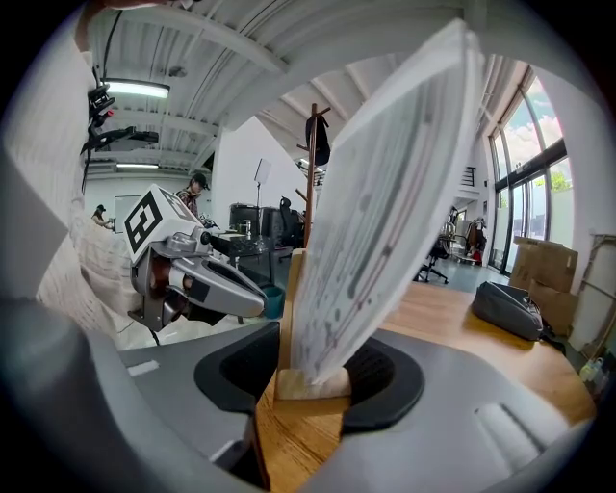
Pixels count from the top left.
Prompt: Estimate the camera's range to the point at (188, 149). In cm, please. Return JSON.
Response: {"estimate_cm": 261}

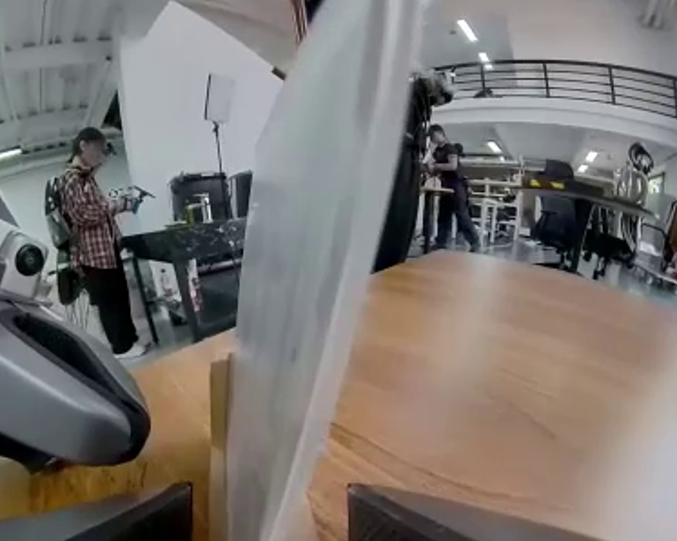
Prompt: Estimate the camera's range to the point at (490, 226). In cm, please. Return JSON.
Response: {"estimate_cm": 457}

